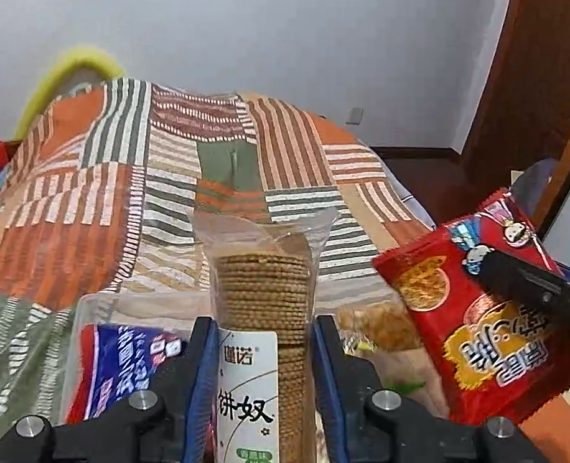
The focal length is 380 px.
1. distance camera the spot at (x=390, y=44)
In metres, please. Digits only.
1.67
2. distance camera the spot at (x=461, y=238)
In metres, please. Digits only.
0.18
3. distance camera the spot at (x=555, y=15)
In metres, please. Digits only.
1.39
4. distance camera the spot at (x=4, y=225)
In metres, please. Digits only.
0.40
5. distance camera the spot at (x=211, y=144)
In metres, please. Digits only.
0.62
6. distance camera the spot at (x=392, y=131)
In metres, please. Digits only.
2.05
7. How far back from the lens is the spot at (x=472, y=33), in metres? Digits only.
1.79
